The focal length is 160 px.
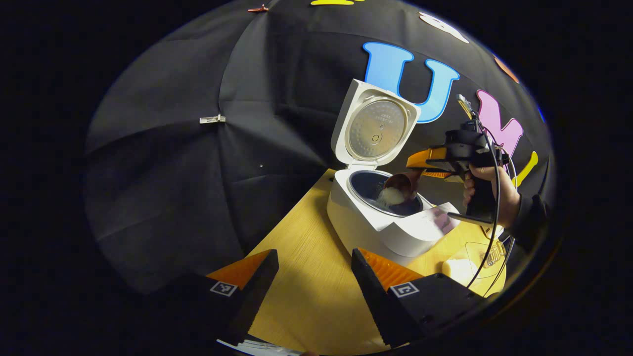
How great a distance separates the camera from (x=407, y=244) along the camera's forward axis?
0.637 ft

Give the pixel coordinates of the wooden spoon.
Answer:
(398, 183)

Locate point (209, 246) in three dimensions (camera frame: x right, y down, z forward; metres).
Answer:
(-0.540, 0.370, 0.608)

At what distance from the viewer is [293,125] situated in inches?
23.31

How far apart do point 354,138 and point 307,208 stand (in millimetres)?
272

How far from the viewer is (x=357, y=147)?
1.307 feet

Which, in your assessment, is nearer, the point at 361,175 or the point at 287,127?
the point at 361,175

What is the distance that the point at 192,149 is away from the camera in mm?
427

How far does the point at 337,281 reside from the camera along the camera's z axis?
27.0cm

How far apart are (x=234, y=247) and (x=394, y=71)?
1122 millimetres

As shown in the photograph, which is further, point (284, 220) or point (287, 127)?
point (287, 127)

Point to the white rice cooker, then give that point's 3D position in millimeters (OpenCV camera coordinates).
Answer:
[381,222], at (117, 82, 263)

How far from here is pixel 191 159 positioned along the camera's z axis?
44.0cm

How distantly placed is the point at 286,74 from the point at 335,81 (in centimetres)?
19.0

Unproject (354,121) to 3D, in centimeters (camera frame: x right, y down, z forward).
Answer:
(8.9, -16.2, 33.8)

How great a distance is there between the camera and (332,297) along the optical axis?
231 millimetres

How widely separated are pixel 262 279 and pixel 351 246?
10.34 inches

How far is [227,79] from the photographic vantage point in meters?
0.394

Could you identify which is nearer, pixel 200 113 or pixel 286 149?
pixel 200 113

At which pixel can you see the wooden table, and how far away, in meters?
[306, 291], 0.239 meters
